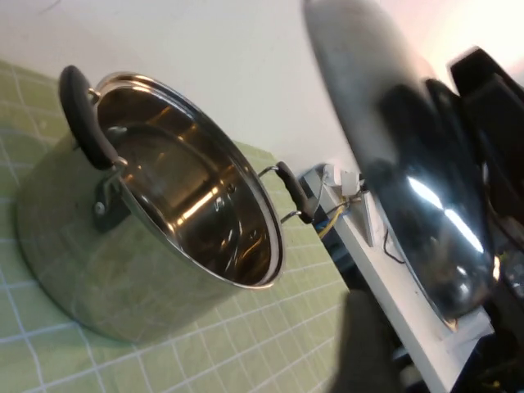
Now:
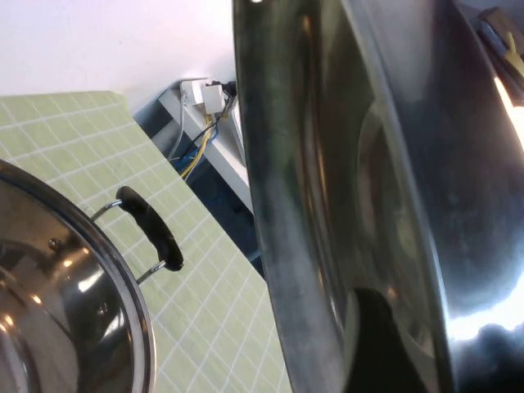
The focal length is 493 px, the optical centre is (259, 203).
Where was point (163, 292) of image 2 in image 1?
[285, 295]
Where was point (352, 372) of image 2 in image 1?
on the gripper
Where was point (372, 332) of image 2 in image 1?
on the gripper
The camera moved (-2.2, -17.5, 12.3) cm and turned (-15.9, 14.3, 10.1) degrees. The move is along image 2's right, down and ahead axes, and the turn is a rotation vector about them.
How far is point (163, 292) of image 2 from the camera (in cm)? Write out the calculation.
In image 1: (285, 295)
Lens distortion: small
With the camera's turn undone = (285, 295) rotated by (15.9, -14.3, -10.1) degrees = (165, 162)
Disparity in y = 162 - 292 = -130 px
Pixels from centre = 162 - 203 = -41 px
Depth = (focal length × move down - pixels from centre × move ahead) / disparity = (493 × (-17.5) - (-41) × 12.3) / (-130) = (-8627.5 - (-504.3)) / (-130) = -8123.2 / (-130) = 62.5 cm
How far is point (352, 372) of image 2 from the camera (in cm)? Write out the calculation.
In image 1: it moves with the camera, so can't triangulate
Depth ≈ 7.8 cm
